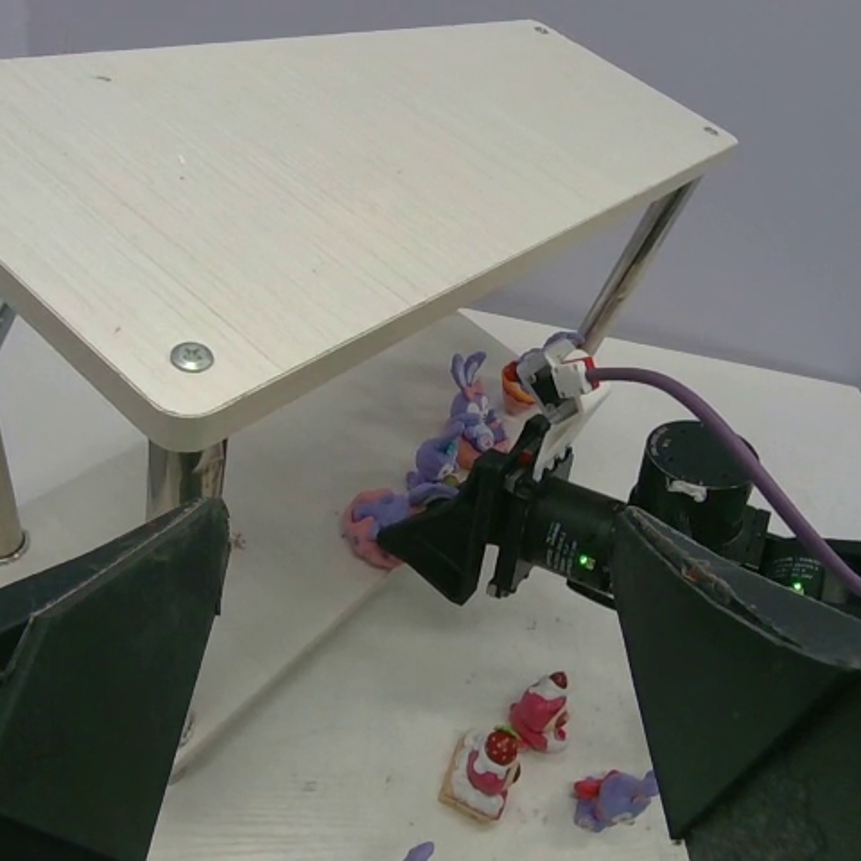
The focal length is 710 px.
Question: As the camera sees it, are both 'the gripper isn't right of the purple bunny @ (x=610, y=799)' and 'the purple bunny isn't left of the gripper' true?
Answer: Yes

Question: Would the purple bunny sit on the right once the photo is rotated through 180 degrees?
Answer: No

